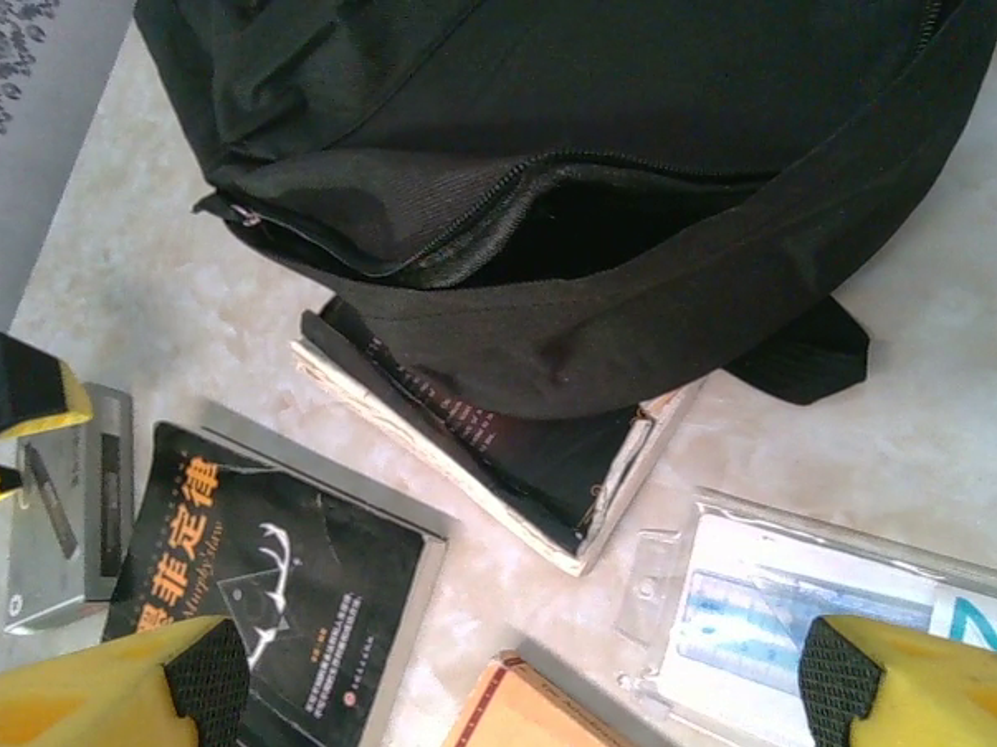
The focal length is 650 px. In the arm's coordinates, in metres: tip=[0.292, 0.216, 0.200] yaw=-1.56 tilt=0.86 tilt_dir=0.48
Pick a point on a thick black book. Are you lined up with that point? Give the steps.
Thick black book: at (505, 438)
Where the gripper would land, going straight down: (744, 617)
Offset right in the picture ≈ -0.096 m
Offset up in the picture ≈ 0.078 m
Picture right, in the arm's axes = (cos(yaw), sin(yaw)) = (cos(-1.56), sin(-1.56)) = (0.011, -1.000)
Picture up, in the arm's axes = (-sin(yaw), cos(yaw)) = (1.000, 0.011)
Move = offset right × picture right + offset up × picture up = -0.096 × (0.011, -1.000) + 0.078 × (1.000, 0.011) = (0.077, 0.097) m
Goal = tip + move = (0.292, 0.216) + (0.077, 0.097) = (0.369, 0.313) m
Distance to move = √(0.077² + 0.097²) = 0.124 m
Lined up (within 0.02 m)? 0.124 ≥ 0.02, so no
